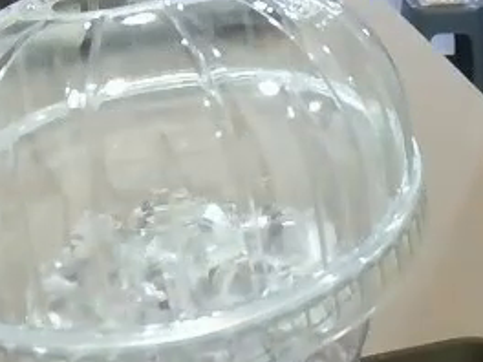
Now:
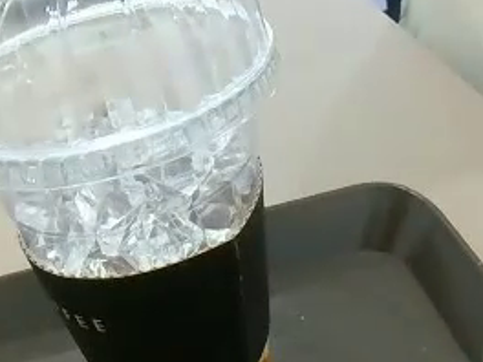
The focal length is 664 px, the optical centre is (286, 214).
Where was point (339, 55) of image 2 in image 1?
[427, 139]
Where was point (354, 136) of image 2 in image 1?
[444, 251]
